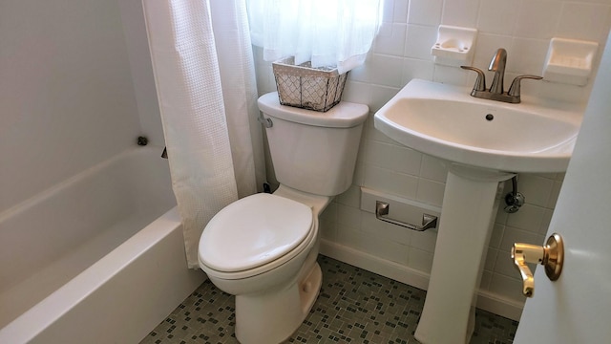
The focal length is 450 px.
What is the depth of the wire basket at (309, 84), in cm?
154.7
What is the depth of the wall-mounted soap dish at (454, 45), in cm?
136.5
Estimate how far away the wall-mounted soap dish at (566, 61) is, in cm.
123.7
